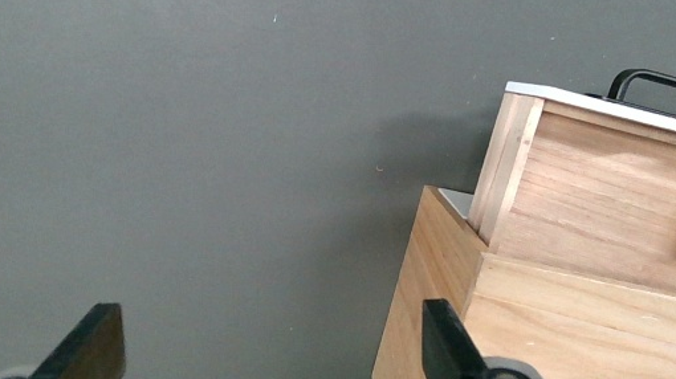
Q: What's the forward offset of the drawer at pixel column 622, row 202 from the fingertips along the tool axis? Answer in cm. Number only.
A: 30.4
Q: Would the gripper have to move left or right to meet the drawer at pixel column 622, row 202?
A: right
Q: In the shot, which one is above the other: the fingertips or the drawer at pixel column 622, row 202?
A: the drawer at pixel column 622, row 202
